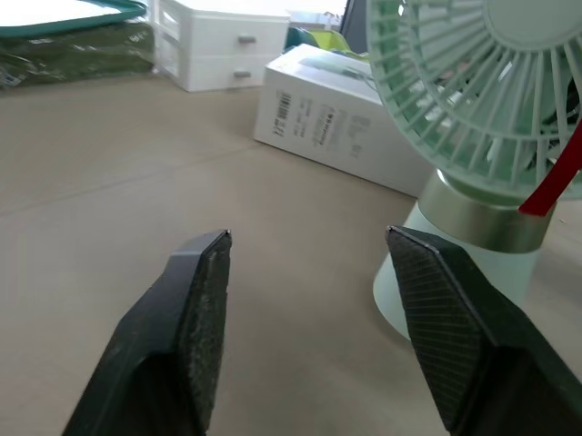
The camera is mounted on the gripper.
- How far is point 379,26 from me, looking through this camera?
- Maybe 17.7 cm.
- How far is point 436,346 from me, looking through this camera?
- Maybe 7.2 cm.
- How far is point 414,215 from me, looking through this camera?
- Maybe 23.3 cm.
